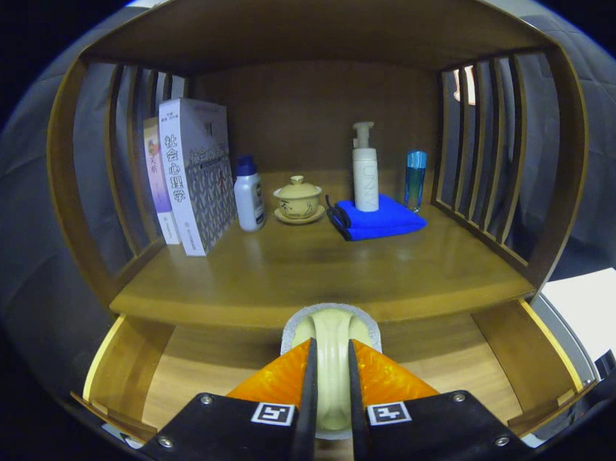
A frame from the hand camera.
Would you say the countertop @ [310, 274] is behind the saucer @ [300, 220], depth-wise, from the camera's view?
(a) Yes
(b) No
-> (b)
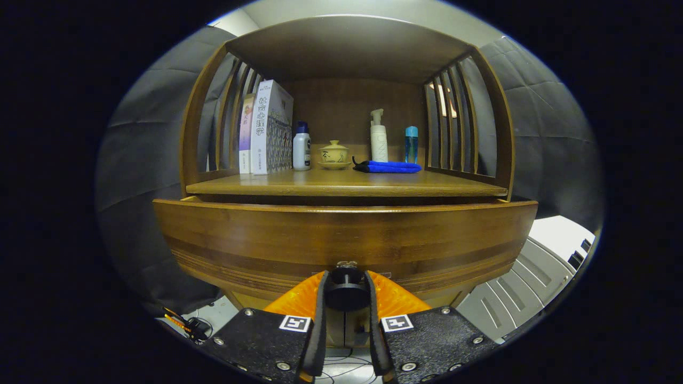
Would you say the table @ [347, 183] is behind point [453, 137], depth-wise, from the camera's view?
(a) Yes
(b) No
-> (b)
